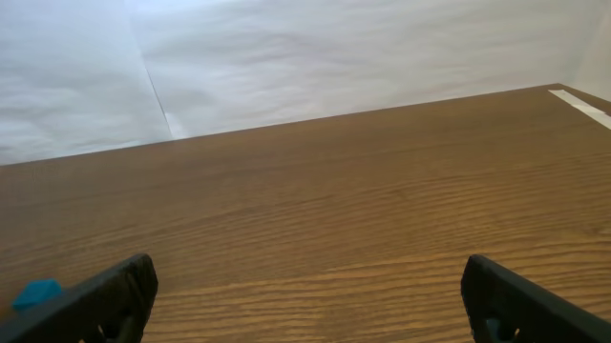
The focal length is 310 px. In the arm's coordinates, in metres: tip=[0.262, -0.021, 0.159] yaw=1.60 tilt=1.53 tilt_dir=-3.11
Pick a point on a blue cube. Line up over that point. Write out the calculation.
Blue cube: pixel (35, 292)
Where the gripper would land: below the picture
Gap right in the picture ≈ -0.284 m
Gap up in the picture ≈ 0.127 m
Picture right, in the arm's axes = (cos(yaw), sin(yaw)) = (cos(1.60), sin(1.60)) = (-0.029, 1.000)
Picture up, in the arm's axes = (-sin(yaw), cos(yaw)) = (-1.000, -0.029)
Move = gap right × picture right + gap up × picture up = -0.284 × (-0.029, 1.000) + 0.127 × (-1.000, -0.029) = (-0.119, -0.288) m
New position = tip + move = (0.262, -0.021) + (-0.119, -0.288) = (0.143, -0.309) m
Length of the move = √((-0.119)² + (-0.288)²) = 0.312 m
Lined up to begin with (within 0.02 m)? 0.312 ≥ 0.02, so no
